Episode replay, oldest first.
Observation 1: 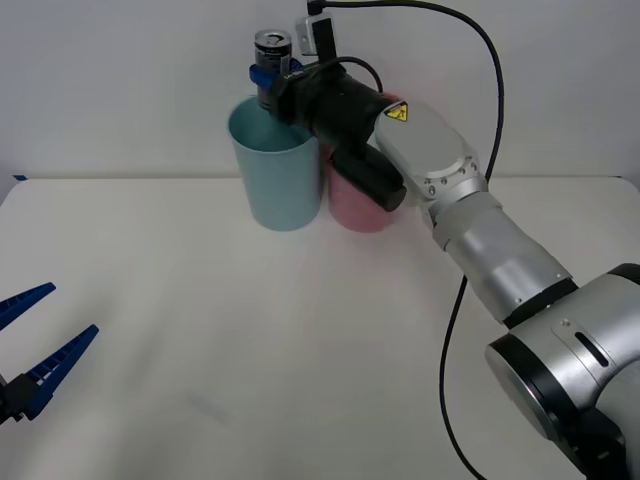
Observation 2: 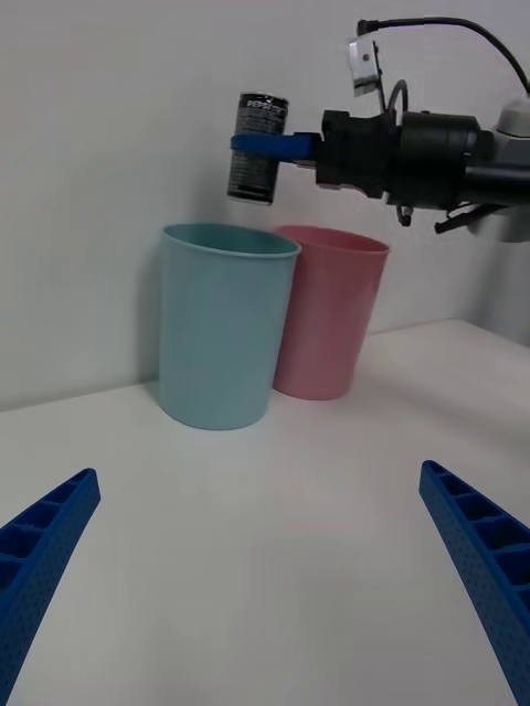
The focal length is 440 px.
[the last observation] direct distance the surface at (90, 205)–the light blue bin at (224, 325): 20 cm
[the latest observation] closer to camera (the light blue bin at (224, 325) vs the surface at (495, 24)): The light blue bin at (224, 325)
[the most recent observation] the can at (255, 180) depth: 41 cm
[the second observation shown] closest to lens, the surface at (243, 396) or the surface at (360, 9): The surface at (243, 396)
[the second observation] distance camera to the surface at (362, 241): 62 cm
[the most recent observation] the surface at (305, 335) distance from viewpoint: 55 cm
